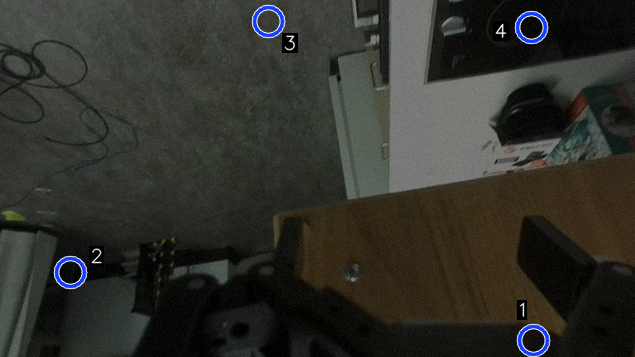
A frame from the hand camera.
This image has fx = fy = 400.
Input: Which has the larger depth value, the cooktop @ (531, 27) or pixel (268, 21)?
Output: Pixel (268, 21).
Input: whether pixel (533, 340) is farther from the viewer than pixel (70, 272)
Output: No.
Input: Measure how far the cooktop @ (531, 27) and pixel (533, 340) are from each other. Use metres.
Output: Approximately 0.87 meters.
